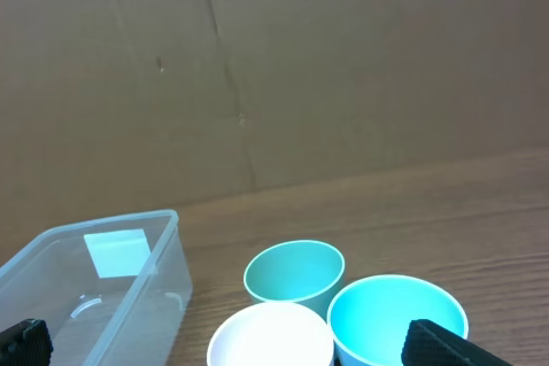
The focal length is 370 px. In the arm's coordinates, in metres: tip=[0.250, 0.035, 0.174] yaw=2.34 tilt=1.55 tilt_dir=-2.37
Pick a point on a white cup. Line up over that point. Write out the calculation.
White cup: pixel (272, 345)
Spot straight below the gripper: below the image
Error right in the image ~ 0.003 m
Error up in the image ~ 0.103 m
Image right, in the arm's axes = (cos(yaw), sin(yaw)) = (cos(2.34), sin(2.34)) = (-0.696, 0.718)
Image up, in the arm's axes = (-sin(yaw), cos(yaw)) = (-0.718, -0.696)
Move = error right * image right + error up * image up = 0.003 * (-0.696, 0.718) + 0.103 * (-0.718, -0.696) = (-0.076, -0.070) m
New position = tip + move = (0.250, 0.035) + (-0.076, -0.070) = (0.174, -0.035) m
Distance to move = sqrt((-0.076)**2 + (-0.070)**2) = 0.103 m
Lined up to begin with (within 0.02 m)? 0.103 >= 0.02, so no
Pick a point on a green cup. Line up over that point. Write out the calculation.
Green cup: pixel (295, 273)
Spot straight below the gripper: below the image
Error right in the image ~ 0.030 m
Error up in the image ~ 0.199 m
Image right, in the arm's axes = (cos(yaw), sin(yaw)) = (cos(2.34), sin(2.34)) = (-0.696, 0.718)
Image up, in the arm's axes = (-sin(yaw), cos(yaw)) = (-0.718, -0.696)
Move = error right * image right + error up * image up = 0.030 * (-0.696, 0.718) + 0.199 * (-0.718, -0.696) = (-0.164, -0.117) m
New position = tip + move = (0.250, 0.035) + (-0.164, -0.117) = (0.086, -0.082) m
Distance to move = sqrt((-0.164)**2 + (-0.117)**2) = 0.201 m
Lined up to begin with (within 0.02 m)? 0.201 >= 0.02, so no
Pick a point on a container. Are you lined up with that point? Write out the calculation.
Container: pixel (99, 280)
Spot straight below the gripper: below the image
Error right in the image ~ -0.205 m
Error up in the image ~ 0.309 m
Image right, in the arm's axes = (cos(yaw), sin(yaw)) = (cos(2.34), sin(2.34)) = (-0.696, 0.718)
Image up, in the arm's axes = (-sin(yaw), cos(yaw)) = (-0.718, -0.696)
Move = error right * image right + error up * image up = -0.205 * (-0.696, 0.718) + 0.309 * (-0.718, -0.696) = (-0.079, -0.362) m
New position = tip + move = (0.250, 0.035) + (-0.079, -0.362) = (0.171, -0.327) m
Distance to move = sqrt((-0.079)**2 + (-0.362)**2) = 0.371 m
Lined up (within 0.02 m)? 0.371 >= 0.02, so no
